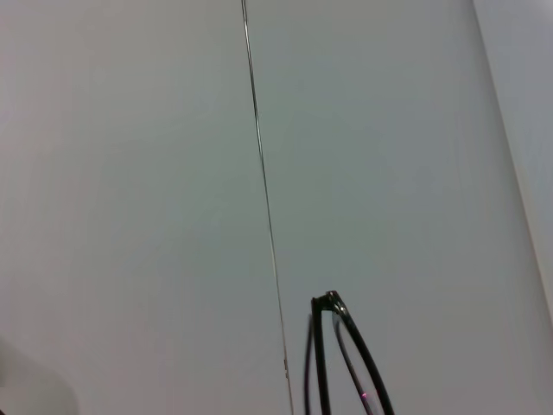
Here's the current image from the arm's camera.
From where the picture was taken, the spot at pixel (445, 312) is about 26 inches away.
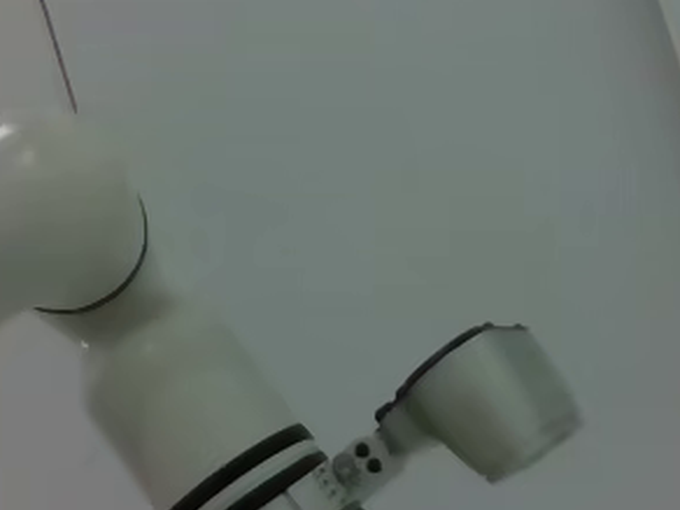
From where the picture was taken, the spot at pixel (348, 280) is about 33 inches away.
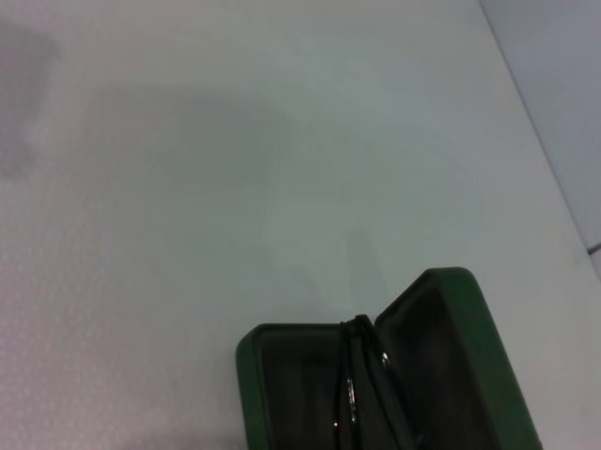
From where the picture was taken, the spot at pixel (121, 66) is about 10 inches away.
